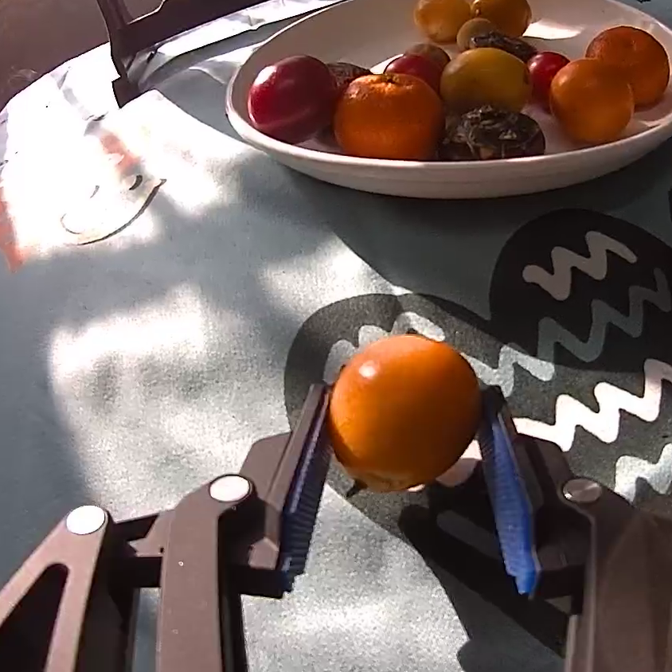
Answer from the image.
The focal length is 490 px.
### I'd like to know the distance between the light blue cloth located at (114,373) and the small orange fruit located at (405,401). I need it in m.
0.128 metres

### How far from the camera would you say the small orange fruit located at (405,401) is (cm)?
10.3 centimetres

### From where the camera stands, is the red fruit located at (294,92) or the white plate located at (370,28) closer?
the red fruit

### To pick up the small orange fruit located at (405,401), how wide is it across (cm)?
3.7 centimetres

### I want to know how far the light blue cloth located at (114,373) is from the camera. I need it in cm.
16.3 centimetres

